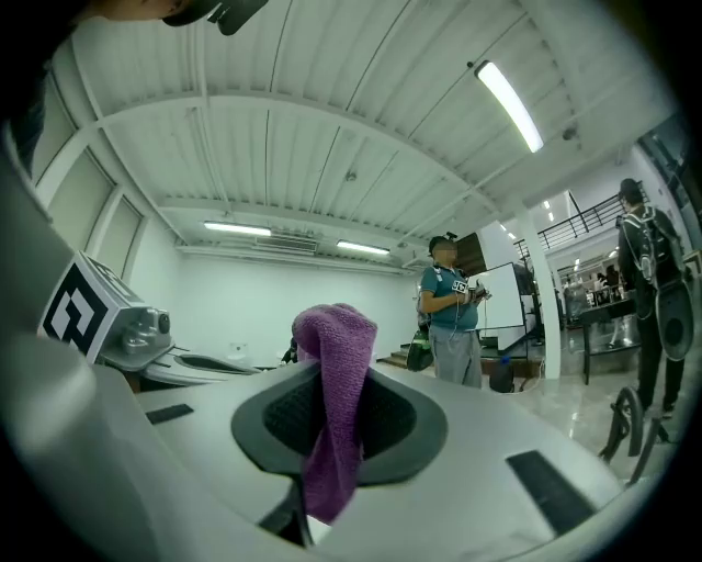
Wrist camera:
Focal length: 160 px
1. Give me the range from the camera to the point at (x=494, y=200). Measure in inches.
about 80.8 in
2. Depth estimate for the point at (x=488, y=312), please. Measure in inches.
about 77.2 in
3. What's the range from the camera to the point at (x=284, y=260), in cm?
about 355.0 cm
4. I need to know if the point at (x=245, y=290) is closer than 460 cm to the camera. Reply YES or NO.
YES
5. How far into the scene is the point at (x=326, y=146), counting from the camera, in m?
about 1.434 m
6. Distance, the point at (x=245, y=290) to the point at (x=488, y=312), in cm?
about 431.4 cm
